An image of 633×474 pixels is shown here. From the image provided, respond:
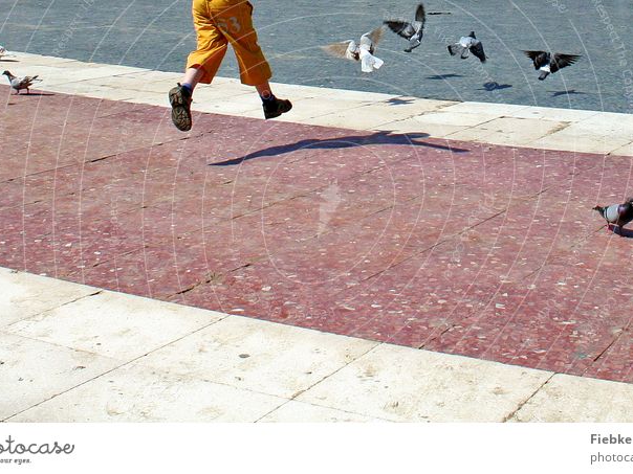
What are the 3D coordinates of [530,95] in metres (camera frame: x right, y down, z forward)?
(2.53, -1.67, 12.79)

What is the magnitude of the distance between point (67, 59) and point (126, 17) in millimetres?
4477

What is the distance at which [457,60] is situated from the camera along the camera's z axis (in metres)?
15.2

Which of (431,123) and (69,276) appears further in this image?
(431,123)

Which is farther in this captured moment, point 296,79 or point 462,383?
point 296,79

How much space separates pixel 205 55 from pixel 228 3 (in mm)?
523

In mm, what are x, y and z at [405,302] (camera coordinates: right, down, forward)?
(536, 400, 6565)

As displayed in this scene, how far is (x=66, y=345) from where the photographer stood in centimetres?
608

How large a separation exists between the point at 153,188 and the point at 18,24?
12.6 metres

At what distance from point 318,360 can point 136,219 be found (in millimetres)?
3096

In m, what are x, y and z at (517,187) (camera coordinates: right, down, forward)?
(1.66, -0.41, 8.94)

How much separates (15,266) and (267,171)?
2894 millimetres

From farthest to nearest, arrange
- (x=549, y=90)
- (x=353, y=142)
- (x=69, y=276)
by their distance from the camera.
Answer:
(x=549, y=90) → (x=353, y=142) → (x=69, y=276)

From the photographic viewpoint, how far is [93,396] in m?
5.44

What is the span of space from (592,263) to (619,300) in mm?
696

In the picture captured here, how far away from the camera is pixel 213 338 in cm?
612

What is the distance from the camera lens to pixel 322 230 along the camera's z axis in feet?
26.3

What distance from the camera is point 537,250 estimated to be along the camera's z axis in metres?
7.41

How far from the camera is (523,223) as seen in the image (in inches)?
316

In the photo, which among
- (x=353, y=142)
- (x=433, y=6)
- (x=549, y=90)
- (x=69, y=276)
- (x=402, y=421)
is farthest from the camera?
(x=433, y=6)

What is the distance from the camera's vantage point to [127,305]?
6.65 metres

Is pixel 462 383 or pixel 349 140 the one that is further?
pixel 349 140

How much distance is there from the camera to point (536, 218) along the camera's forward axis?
8.14 metres
